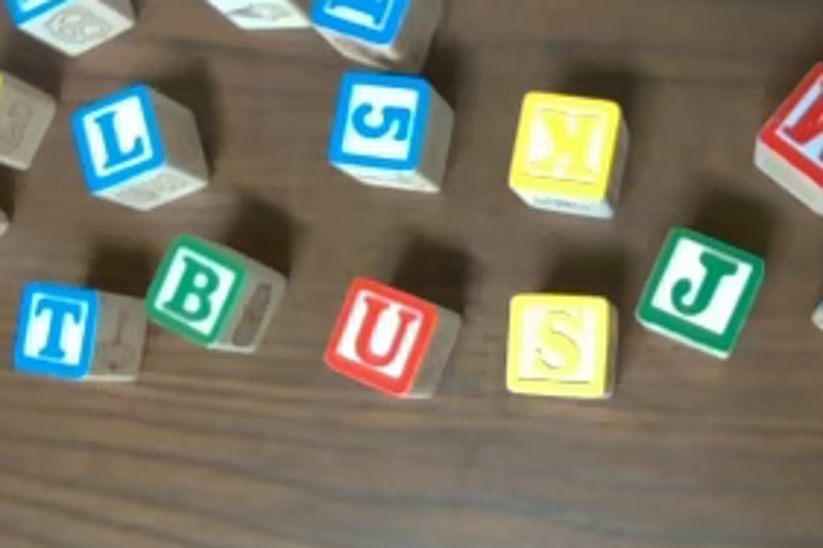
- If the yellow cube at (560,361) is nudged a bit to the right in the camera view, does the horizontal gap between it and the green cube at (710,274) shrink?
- Yes
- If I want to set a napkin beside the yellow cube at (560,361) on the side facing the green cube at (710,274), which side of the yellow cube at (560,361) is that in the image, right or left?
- Right
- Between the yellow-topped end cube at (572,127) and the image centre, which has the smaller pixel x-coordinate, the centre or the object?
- The centre
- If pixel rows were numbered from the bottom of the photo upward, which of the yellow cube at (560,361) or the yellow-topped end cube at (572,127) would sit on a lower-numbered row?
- The yellow cube
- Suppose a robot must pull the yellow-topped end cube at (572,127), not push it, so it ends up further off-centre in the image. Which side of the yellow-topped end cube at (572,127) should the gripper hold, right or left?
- Right
